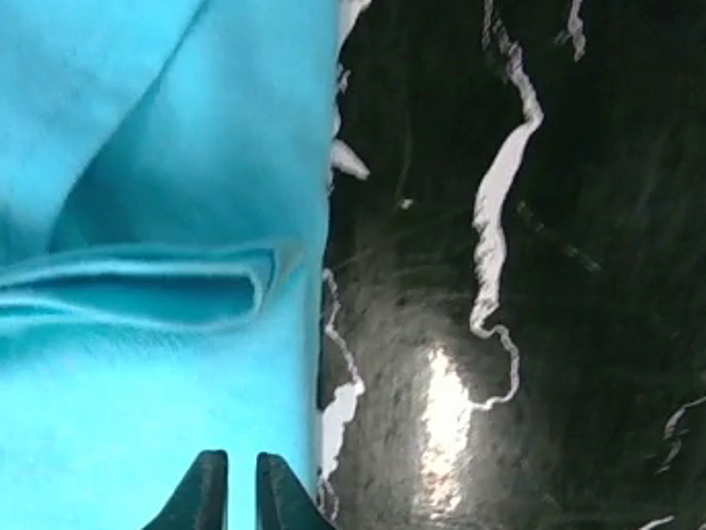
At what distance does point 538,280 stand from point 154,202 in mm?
89

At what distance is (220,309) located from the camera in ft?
0.549

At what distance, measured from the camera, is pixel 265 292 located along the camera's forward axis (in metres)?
0.167

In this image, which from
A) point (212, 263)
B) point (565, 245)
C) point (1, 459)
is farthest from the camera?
point (1, 459)

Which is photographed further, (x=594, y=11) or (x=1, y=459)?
(x=1, y=459)

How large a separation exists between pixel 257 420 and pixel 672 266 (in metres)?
0.099

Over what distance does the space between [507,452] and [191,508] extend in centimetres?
11.5

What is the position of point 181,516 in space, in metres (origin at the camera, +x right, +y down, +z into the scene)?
(-0.023, 0.034, 0.103)

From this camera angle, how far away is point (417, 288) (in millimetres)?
194

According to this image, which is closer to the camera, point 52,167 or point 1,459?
point 52,167

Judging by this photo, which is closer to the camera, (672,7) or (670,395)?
(672,7)

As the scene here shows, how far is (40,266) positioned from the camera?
0.169m

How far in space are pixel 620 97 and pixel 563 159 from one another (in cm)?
1.6

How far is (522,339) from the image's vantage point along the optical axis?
0.195 meters

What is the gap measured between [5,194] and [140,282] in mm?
40

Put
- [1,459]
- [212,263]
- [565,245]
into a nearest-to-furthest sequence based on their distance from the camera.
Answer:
1. [212,263]
2. [565,245]
3. [1,459]

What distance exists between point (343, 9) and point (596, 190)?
0.066 m

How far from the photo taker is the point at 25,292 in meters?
0.171

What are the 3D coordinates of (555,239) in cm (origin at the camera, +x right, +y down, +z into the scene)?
(4.4, -0.5, 18.7)

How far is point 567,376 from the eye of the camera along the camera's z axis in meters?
0.196

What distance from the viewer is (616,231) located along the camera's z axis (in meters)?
0.185

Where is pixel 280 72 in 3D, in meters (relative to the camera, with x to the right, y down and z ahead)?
(-0.016, -0.040, 0.176)

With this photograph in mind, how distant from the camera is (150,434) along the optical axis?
19.6cm
